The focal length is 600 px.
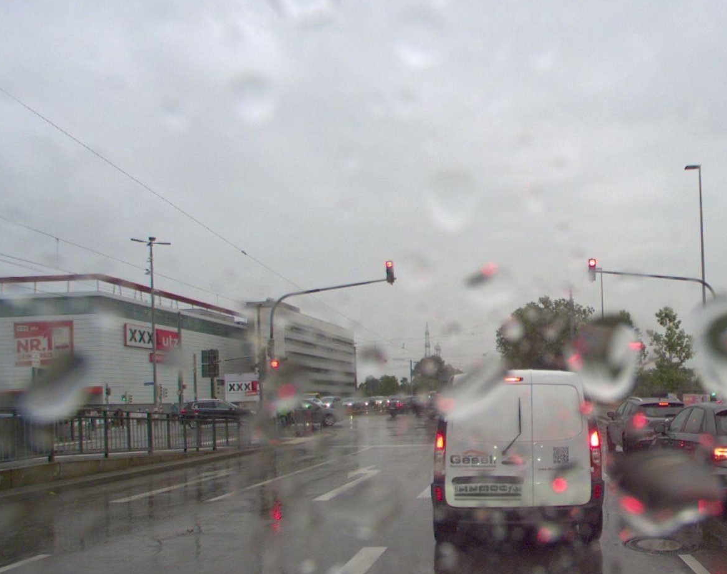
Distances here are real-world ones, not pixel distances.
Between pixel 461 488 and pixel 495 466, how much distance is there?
1.27 ft

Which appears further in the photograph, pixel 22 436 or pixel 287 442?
pixel 287 442

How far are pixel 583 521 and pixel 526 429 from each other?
105cm

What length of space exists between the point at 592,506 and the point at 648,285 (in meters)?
18.8

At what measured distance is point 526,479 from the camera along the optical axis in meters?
5.42

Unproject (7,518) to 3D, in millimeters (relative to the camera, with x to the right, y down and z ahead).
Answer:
(-5570, 3798, 11224)

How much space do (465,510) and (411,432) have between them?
3.00ft

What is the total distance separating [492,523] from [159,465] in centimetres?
1053

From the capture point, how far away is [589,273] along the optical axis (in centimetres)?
2190

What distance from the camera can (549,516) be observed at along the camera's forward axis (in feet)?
17.5

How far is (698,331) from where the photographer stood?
2052cm

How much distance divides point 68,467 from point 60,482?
50cm

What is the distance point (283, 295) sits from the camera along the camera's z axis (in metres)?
24.8

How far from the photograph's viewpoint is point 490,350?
5777mm

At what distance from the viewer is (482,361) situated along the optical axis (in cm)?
580

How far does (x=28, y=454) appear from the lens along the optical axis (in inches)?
465

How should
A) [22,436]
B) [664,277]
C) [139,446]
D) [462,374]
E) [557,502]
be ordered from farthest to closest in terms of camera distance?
[664,277] > [139,446] > [22,436] > [462,374] > [557,502]

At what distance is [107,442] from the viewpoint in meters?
13.6

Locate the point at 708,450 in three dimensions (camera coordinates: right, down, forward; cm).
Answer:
(417, 189, 644)

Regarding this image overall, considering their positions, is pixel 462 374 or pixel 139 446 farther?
pixel 139 446

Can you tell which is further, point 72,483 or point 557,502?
point 72,483

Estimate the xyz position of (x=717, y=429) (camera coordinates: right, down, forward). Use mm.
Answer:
(4292, 1629, 6470)

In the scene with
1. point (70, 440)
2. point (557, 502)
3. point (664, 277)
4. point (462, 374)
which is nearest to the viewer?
point (557, 502)
